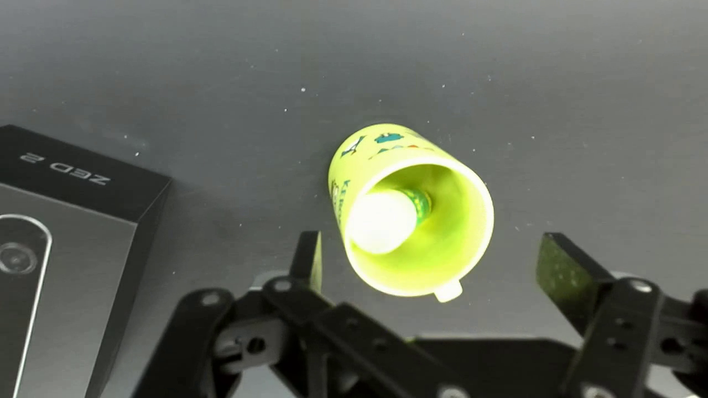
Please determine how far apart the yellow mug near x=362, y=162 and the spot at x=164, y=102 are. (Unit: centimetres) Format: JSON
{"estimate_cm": 14.1}
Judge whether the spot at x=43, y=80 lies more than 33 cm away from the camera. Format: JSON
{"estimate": false}
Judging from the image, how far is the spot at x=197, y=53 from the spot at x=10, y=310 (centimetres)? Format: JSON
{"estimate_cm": 18.1}
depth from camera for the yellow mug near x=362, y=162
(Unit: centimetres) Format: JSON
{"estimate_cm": 23.3}
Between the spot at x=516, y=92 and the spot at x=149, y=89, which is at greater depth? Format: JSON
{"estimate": "spot at x=516, y=92"}
